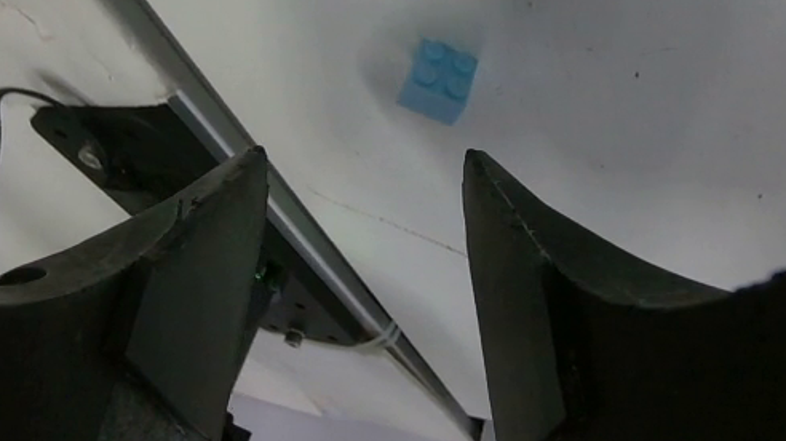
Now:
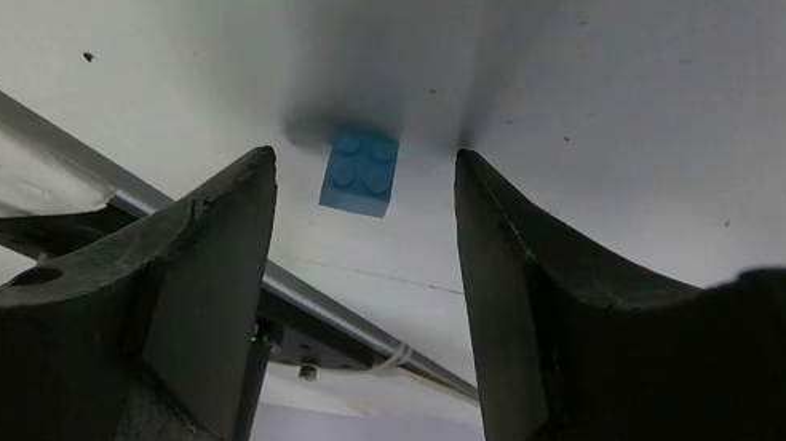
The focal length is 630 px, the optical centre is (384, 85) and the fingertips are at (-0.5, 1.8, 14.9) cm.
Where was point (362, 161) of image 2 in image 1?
[445, 68]
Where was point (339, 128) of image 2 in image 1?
[425, 40]
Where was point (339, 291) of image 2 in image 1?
[352, 243]
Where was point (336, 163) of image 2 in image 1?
[421, 65]
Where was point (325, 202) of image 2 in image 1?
[403, 100]
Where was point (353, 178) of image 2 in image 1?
[436, 79]
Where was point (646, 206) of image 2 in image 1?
[690, 166]
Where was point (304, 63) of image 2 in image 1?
out of view
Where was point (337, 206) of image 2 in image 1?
[412, 107]
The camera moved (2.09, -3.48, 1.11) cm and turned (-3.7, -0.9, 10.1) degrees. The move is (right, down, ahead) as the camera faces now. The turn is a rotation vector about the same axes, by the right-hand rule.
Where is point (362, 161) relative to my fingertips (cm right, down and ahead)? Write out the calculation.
In image 1: (445, 68)
Lens distortion: small
Corrected for the turn = (445, 68) rotated by (3.7, 0.9, -10.1) degrees = (448, 16)
Parallax in y = 16 − 161 = -145 px
Pixels from centre = 16 − 85 = -69 px
Depth = (focal length × move down − pixels from centre × move ahead) ÷ parallax = (630 × (-3.48) − (-69) × 1.11) ÷ (-145) = (-2192.4 − (-76.59)) ÷ (-145) = -2115.81 ÷ (-145) = 14.6 cm
Right of the camera = (x − centre x) × depth ÷ focal length = (362 − 384) × 14.6 ÷ 630 = -0.5 cm
Down from the camera = (y − centre y) × depth ÷ focal length = (161 − 85) × 14.6 ÷ 630 = 1.8 cm
Offset = (right, down, depth) − fingertips = (-0.5, 1.8, 14.6) − (-0.5, 1.8, 14.9) = (0.0, 0.0, -0.3) cm
Is that point where the fingertips would close? yes
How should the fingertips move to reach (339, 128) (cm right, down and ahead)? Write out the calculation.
In image 1: (425, 40)
Lens distortion: small
Corrected for the turn = (425, 40) rotated by (3.7, 0.9, -10.1) degrees = (423, -8)
Parallax in y = -8 − 128 = -136 px
Pixels from centre = -8 − 85 = -93 px
Depth = (focal length × move down − pixels from centre × move ahead) ÷ parallax = (630 × (-3.48) − (-93) × 1.11) ÷ (-136) = (-2192.4 − (-103.23)) ÷ (-136) = -2089.17 ÷ (-136) = 15.4 cm
Right of the camera = (x − centre x) × depth ÷ focal length = (339 − 384) × 15.4 ÷ 630 = -1.1 cm
Down from the camera = (y − centre y) × depth ÷ focal length = (128 − 85) × 15.4 ÷ 630 = 1.1 cm
Offset = (right, down, depth) − fingertips = (-1.1, 1.1, 15.4) − (-0.5, 1.8, 14.9) = (-0.6, -0.7, 0.5) cm
Is that point where the fingertips would close? maybe
